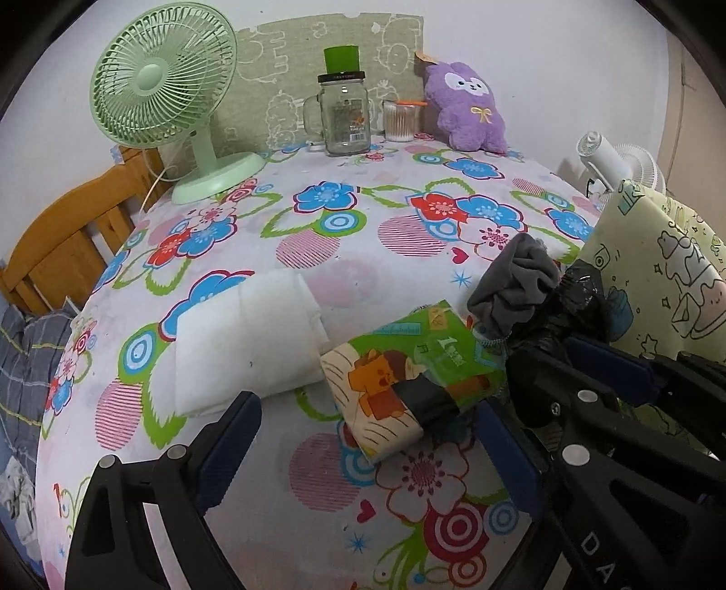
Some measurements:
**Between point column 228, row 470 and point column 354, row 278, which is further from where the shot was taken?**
Point column 354, row 278.

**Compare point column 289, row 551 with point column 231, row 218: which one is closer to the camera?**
Point column 289, row 551.

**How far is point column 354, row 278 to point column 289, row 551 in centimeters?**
Approximately 16.8 centimeters.

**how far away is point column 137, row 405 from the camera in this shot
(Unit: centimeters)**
Approximately 13.2 centimeters.

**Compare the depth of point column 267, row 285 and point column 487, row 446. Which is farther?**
Point column 267, row 285.

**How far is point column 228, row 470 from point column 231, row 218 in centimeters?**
Approximately 27.7 centimeters.

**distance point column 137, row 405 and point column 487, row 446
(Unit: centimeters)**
Approximately 20.2 centimeters.

